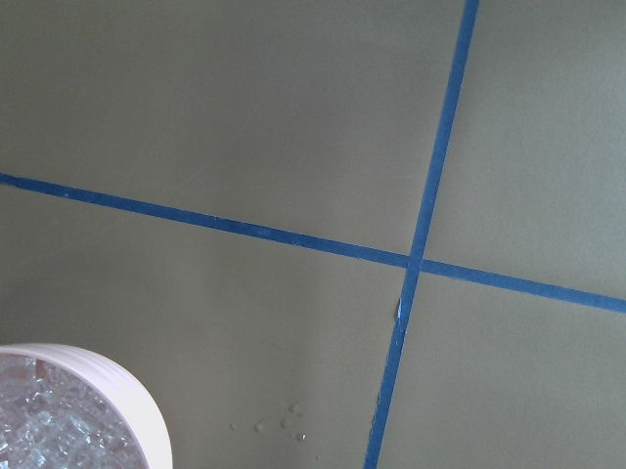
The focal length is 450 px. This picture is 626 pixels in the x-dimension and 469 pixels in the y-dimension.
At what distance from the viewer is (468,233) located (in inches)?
13.71

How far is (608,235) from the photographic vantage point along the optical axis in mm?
340

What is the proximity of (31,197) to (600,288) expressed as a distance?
460 mm

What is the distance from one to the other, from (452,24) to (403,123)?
0.082 metres

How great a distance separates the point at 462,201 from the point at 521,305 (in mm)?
92

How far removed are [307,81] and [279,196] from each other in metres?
0.093

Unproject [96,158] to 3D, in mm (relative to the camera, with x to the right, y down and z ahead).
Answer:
(-179, -61, 371)

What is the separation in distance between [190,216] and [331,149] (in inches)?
4.94

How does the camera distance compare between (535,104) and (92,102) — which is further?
(92,102)

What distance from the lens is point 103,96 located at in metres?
0.369

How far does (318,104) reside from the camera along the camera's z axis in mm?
354

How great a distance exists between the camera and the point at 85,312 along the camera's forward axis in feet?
1.238

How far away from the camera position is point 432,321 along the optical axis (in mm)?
353

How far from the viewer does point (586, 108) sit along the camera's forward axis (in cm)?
33.7

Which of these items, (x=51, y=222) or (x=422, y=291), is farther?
(x=51, y=222)

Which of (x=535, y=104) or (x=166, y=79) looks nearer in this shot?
(x=535, y=104)

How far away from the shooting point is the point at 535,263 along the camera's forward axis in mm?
345

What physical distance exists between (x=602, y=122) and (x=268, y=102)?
253 millimetres

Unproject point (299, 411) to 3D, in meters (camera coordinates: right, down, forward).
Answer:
(-0.012, 0.145, 0.365)

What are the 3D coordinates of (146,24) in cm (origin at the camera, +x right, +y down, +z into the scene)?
(-13.5, -16.8, 36.3)

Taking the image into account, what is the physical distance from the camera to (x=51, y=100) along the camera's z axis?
0.373 m
